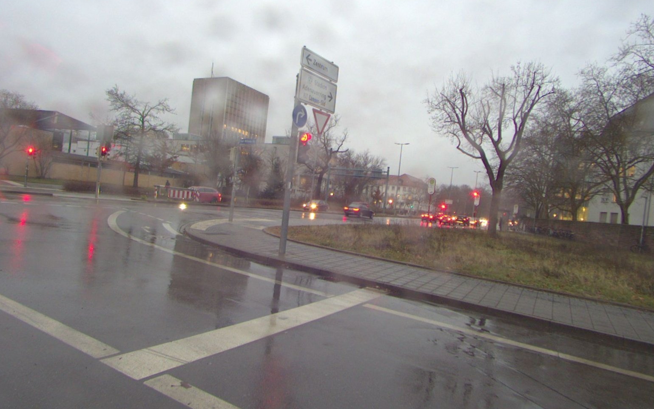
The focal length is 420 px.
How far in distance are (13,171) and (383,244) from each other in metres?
52.3

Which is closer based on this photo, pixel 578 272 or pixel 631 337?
pixel 631 337

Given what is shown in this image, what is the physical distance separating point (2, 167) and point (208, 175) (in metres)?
35.4

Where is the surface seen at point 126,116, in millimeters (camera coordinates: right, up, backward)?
(-25088, 10611, -50925)

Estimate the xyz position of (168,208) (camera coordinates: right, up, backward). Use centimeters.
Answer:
(-1142, -26, -2950)

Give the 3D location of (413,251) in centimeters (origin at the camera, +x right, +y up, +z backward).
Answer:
(269, -141, -1339)

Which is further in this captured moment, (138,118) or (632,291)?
(138,118)

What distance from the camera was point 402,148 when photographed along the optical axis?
73.7 metres

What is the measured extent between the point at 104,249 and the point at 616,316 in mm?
10243

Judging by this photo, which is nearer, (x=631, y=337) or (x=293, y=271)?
(x=631, y=337)

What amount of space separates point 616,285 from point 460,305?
5640 mm

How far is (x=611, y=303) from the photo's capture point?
30.8 ft

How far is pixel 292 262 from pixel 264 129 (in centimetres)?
355

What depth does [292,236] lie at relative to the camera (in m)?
14.6

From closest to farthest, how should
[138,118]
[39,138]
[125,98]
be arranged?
[39,138] → [125,98] → [138,118]

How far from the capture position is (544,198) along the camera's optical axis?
64.2 m

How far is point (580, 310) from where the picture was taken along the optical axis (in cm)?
849

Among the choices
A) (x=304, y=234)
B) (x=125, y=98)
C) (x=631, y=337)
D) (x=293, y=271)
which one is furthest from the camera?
(x=125, y=98)

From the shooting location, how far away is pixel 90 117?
159 ft

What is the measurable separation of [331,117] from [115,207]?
1176 cm

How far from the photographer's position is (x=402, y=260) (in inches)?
470

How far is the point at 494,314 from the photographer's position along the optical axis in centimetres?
777

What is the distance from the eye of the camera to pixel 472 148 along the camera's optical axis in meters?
25.3
